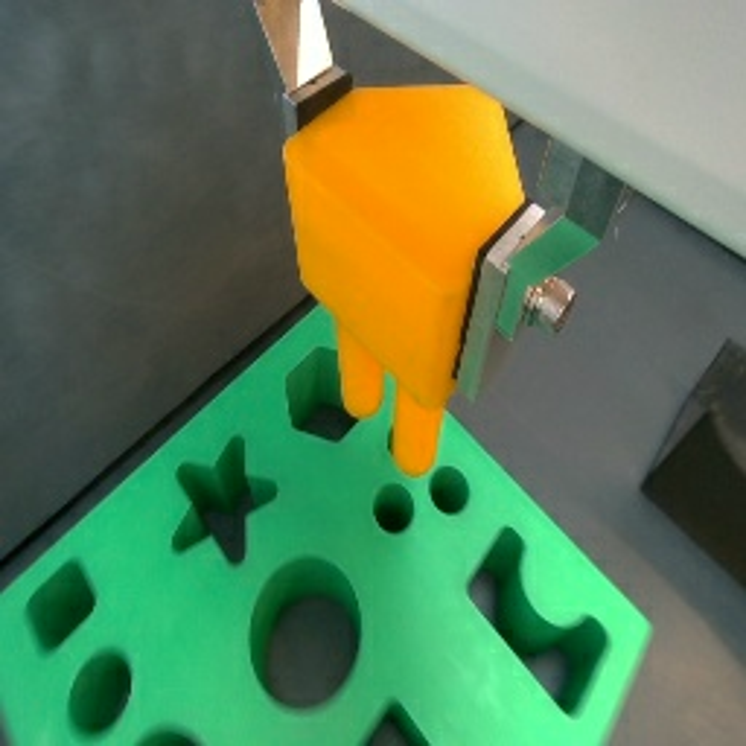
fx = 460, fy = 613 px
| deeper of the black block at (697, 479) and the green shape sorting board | The black block. |
